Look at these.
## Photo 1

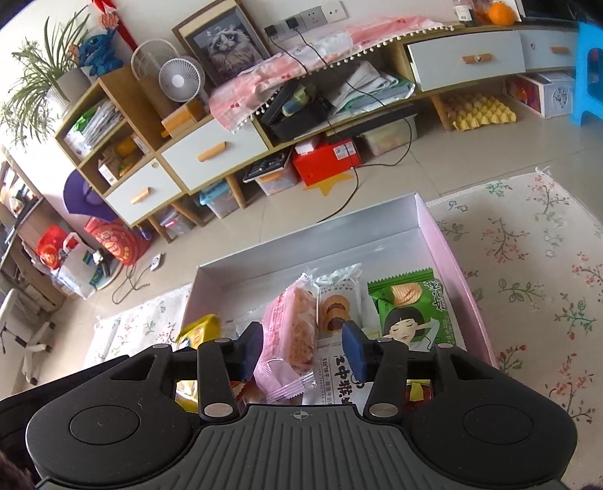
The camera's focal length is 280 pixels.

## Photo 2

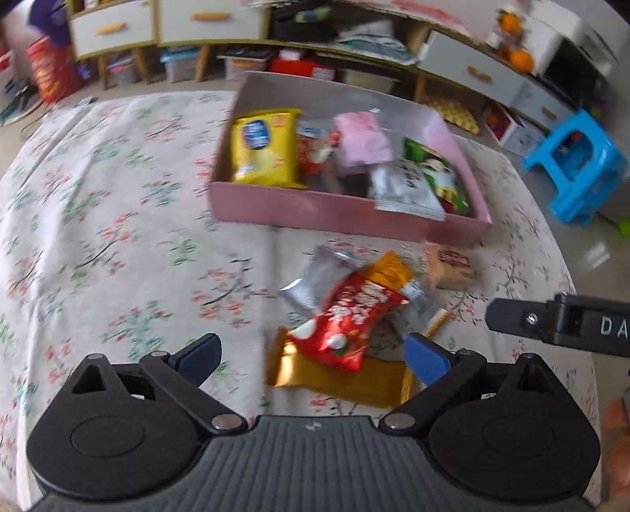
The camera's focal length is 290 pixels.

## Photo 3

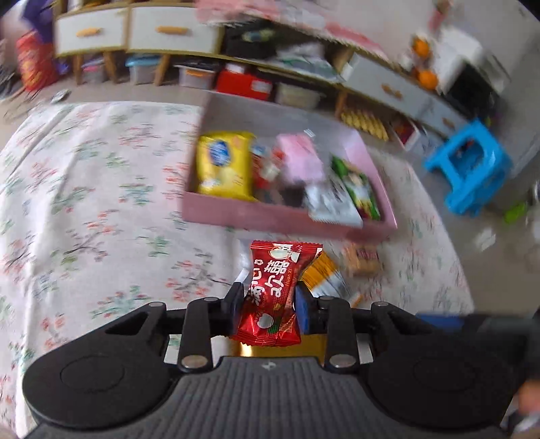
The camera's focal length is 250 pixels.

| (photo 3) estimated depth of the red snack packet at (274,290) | 14.1 cm |
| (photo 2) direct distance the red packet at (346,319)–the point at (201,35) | 104.5 cm |
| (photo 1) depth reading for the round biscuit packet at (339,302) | 22.0 cm |
